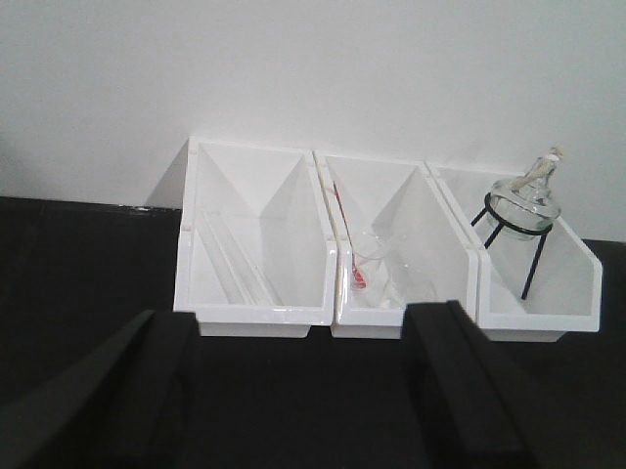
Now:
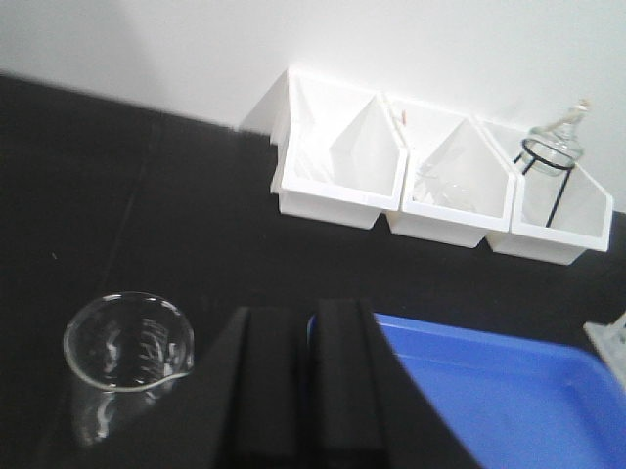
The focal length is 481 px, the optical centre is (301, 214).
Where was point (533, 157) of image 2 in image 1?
[500, 222]
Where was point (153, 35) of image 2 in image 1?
[10, 117]
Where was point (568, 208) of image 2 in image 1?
[548, 270]
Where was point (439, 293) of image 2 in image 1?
[392, 428]
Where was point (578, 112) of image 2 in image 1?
[549, 164]
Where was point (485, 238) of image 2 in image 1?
hidden
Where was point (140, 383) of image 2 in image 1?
out of view
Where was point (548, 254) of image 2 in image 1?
[528, 335]
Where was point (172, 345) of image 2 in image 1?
out of view
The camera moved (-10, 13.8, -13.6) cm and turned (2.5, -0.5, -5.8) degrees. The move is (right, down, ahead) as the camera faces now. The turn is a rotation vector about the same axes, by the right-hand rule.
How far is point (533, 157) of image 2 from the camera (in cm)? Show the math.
Match in image 1: (500, 222)
Lens distortion: small
Corrected for the turn = (500, 222) rotated by (-2.5, 0.5, 5.8) degrees = (503, 263)
Disparity in y = 263 - 157 = 106 px
Pixels from centre = 263 - 214 = 49 px
Depth = (focal length · move down - pixels from centre · move ahead) / disparity = (481 · 13.8 - 49 · (-13.6)) / 106 = (6637.8 - (-666.4)) / 106 = 7304.2 / 106 = 68.9 cm
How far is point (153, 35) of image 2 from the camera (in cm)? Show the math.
Match in image 1: (10, 117)
Lens distortion: small
Corrected for the turn = (10, 117) rotated by (-2.5, 0.5, 5.8) degrees = (28, 111)
Disparity in x = 28 - 153 = -125 px
Pixels from centre = 28 - 301 = -273 px
Depth = (focal length · move right - pixels from centre · move ahead) / disparity = (481 · (-10) - (-273) · (-13.6)) / (-125) = (-4810 - 3712.8) / (-125) = -8522.8 / (-125) = 68.2 cm
